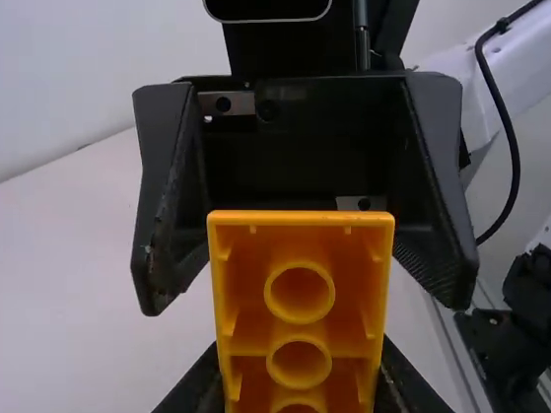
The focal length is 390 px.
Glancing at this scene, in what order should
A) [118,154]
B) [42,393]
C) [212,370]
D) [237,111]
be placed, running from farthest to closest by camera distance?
[118,154]
[42,393]
[237,111]
[212,370]

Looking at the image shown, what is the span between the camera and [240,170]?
0.517ft

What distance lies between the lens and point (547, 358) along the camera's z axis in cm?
39.4

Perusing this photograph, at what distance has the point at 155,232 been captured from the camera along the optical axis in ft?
0.290

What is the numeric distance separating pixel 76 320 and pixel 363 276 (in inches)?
15.59

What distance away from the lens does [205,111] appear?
15.1cm

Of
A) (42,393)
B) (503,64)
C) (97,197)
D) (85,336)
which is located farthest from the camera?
(97,197)

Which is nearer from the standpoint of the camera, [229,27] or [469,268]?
[469,268]

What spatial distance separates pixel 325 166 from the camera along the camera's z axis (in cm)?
15.5

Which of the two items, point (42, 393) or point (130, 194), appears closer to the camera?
point (42, 393)

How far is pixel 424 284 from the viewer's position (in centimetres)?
10.0

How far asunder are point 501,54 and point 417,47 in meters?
0.677

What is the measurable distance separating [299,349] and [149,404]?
314 millimetres

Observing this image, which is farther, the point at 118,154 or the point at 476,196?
the point at 476,196

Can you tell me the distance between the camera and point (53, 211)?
54.3cm

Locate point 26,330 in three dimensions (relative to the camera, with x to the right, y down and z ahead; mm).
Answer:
(-232, 116, 364)

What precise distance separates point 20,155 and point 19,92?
99mm

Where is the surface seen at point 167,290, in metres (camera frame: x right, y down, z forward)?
(-0.026, 0.020, 0.094)

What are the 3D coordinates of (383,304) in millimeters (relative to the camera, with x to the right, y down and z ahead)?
(21, 19, 72)

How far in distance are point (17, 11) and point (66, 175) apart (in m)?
0.237

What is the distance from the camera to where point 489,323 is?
20.65 inches

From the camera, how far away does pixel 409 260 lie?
0.376 feet

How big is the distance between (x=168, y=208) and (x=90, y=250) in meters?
0.451
